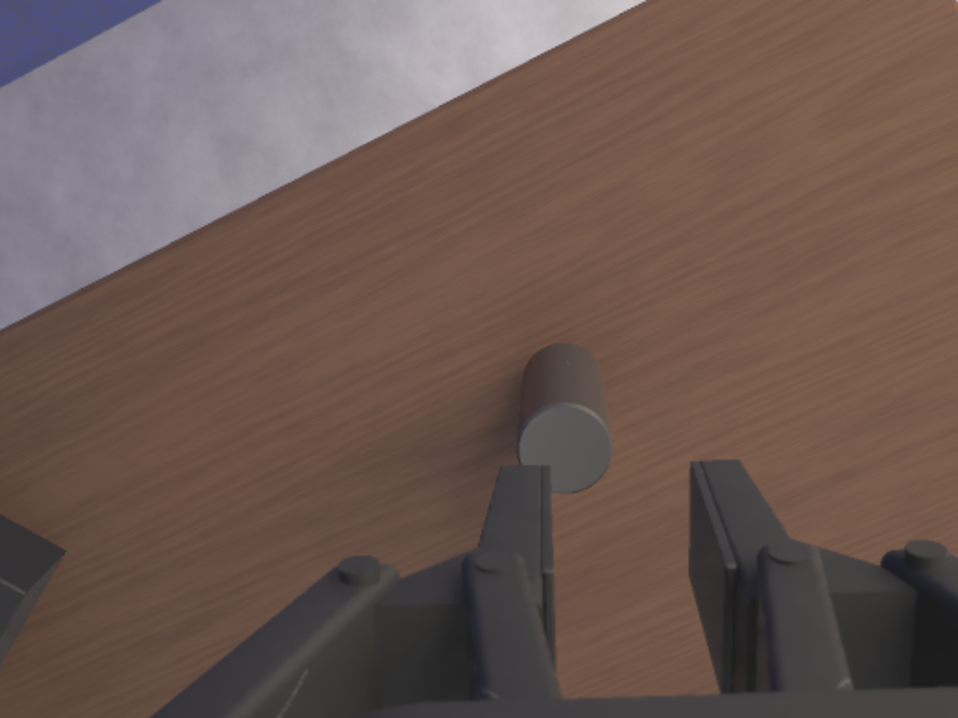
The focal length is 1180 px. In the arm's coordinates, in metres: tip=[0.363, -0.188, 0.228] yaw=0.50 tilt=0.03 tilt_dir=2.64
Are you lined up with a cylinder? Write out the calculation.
Cylinder: at (565, 418)
Spot straight below the gripper: (582, 240)
Error right in the picture ≈ -0.007 m
Error up in the picture ≈ -0.040 m
Picture right, in the arm's axes = (cos(yaw), sin(yaw)) = (cos(0.50), sin(0.50)) = (0.878, 0.479)
Picture up, in the arm's axes = (-sin(yaw), cos(yaw)) = (-0.479, 0.878)
Move = error right × picture right + error up × picture up = -0.007 × (0.878, 0.479) + (-0.040) × (-0.479, 0.878) = (0.013, -0.038) m
New position = tip + move = (0.363, -0.188) + (0.013, -0.038) = (0.376, -0.226) m
Length of the move = √(0.013² + (-0.038)²) = 0.040 m
Lined up (within 0.02 m)? 0.040 ≥ 0.02, so no
